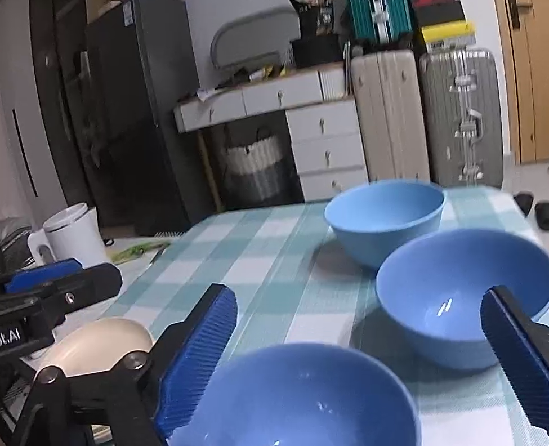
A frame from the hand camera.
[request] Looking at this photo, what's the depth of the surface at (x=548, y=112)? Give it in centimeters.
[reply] Roughly 150.8 centimeters from the viewpoint.
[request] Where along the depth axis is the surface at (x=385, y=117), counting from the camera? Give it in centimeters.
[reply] I'd estimate 144.6 centimeters.
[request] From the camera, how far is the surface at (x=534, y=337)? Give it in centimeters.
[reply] Around 6.7 centimeters.
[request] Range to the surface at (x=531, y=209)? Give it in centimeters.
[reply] About 123.7 centimeters from the camera.
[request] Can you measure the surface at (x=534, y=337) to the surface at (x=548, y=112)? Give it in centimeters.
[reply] 221.8 centimeters or so.
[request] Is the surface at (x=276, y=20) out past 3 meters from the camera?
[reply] Nope
